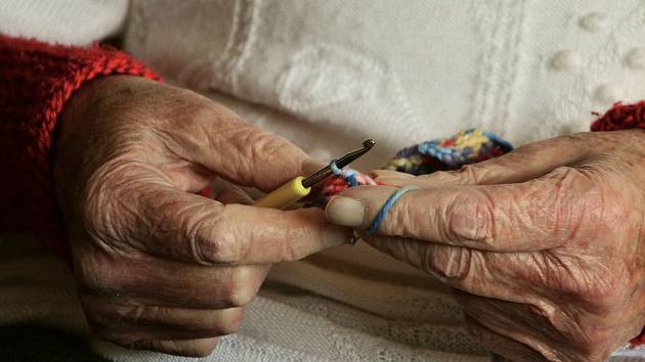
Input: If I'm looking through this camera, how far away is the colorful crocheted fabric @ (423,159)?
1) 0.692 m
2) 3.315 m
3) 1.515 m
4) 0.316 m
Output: 4
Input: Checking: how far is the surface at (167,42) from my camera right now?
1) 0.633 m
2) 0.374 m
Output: 2
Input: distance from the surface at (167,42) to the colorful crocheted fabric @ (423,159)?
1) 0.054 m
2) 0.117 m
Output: 2
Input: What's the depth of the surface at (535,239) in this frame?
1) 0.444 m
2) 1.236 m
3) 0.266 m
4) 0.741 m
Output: 3
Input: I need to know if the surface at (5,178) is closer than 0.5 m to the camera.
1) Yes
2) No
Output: 1
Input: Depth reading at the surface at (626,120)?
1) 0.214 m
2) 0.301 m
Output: 2
